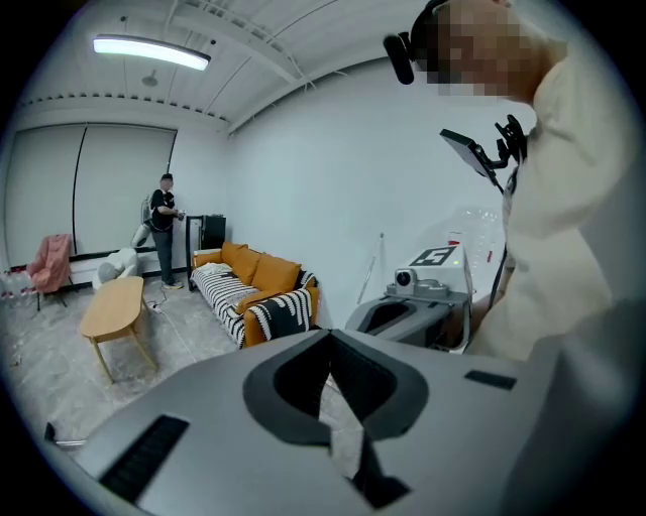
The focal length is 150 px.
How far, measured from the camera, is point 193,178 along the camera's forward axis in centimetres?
198.9

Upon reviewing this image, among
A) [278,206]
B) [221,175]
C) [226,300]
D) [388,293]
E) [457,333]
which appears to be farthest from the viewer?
[221,175]

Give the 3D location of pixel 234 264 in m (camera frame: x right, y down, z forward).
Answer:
(-1.130, 0.096, 1.732)

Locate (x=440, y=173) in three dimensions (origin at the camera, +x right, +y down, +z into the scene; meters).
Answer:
(0.741, -0.538, 0.776)

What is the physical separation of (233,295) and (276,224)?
2.914 ft

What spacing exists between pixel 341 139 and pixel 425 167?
0.74 meters

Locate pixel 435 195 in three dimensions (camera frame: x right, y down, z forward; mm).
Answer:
(704, -399, 817)

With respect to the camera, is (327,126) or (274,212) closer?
(327,126)

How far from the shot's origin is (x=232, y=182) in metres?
2.27

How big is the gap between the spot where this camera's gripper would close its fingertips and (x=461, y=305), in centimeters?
12.4

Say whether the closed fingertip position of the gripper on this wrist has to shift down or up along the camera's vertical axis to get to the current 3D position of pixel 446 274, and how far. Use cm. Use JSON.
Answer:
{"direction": "up", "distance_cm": 3.4}

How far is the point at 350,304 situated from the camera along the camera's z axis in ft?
4.08

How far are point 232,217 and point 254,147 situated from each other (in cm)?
118.2

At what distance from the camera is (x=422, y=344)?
3.98 inches

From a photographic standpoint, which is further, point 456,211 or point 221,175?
point 221,175

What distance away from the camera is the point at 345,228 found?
1.20m

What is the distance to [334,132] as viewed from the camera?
3.778 ft

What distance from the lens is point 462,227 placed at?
606 mm

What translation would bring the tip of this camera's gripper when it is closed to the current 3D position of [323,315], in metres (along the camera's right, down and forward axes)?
(-0.029, 0.522, 1.315)

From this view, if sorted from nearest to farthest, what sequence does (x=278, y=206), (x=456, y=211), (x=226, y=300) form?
(x=456, y=211) → (x=226, y=300) → (x=278, y=206)

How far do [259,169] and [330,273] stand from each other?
65.79 inches

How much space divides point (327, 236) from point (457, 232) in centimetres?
94.3

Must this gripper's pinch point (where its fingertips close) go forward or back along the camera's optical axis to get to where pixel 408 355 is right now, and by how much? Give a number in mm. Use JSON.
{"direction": "back", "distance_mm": 45}

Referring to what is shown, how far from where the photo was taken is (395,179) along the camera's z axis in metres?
0.95

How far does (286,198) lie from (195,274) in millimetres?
1535

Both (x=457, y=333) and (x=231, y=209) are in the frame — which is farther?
(x=231, y=209)

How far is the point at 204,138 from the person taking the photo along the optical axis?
1894 mm
